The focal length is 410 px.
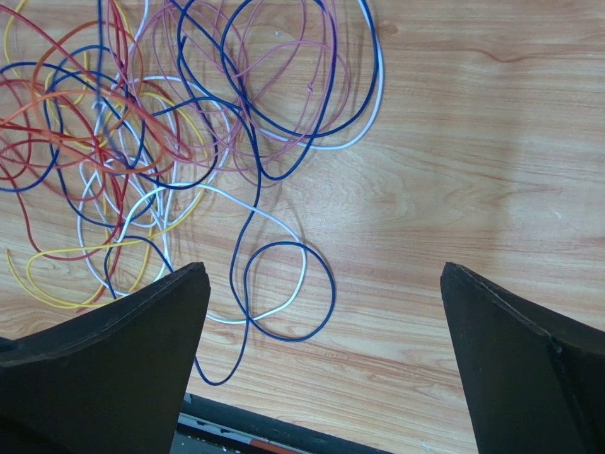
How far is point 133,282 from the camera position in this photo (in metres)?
0.311

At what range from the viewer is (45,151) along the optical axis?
31.1 cm

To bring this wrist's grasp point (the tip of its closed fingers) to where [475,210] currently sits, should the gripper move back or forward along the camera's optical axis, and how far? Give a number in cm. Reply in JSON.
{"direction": "forward", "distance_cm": 6.6}

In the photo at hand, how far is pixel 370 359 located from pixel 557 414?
19.3 cm

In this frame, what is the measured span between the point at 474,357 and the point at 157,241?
0.236 metres

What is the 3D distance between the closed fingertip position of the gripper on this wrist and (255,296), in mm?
136

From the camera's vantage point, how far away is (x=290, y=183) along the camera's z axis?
249 mm

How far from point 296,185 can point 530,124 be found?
0.431 ft

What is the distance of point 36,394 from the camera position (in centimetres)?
6.5

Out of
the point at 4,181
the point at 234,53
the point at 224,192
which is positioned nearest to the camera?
the point at 234,53

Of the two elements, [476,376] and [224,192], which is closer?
[476,376]

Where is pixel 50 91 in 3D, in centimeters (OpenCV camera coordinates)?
(-17.8, -9.7, 29.6)

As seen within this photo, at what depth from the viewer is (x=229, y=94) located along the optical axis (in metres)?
0.249

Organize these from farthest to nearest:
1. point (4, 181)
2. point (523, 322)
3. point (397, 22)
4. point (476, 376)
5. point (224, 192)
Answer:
point (4, 181) > point (224, 192) > point (397, 22) > point (476, 376) > point (523, 322)

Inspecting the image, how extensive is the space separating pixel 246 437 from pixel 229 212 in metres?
0.179

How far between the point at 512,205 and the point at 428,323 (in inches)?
3.29

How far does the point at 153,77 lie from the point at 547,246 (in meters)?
0.256

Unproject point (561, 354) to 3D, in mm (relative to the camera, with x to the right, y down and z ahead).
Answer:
(46, 23, 70)

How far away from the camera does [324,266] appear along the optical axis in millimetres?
254

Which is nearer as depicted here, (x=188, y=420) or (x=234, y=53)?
(x=234, y=53)

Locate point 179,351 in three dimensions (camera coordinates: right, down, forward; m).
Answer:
(-0.036, 0.037, 0.123)

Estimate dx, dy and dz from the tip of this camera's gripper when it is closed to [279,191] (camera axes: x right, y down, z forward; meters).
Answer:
(-0.022, -0.039, 0.103)

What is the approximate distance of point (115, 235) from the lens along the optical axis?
305 mm

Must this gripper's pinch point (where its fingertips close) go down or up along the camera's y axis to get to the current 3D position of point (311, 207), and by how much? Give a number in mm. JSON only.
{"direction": "up", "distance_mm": 28}

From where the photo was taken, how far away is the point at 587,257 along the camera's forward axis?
0.660 ft

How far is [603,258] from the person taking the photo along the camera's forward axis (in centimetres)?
19.9

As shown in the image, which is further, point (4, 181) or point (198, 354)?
point (4, 181)
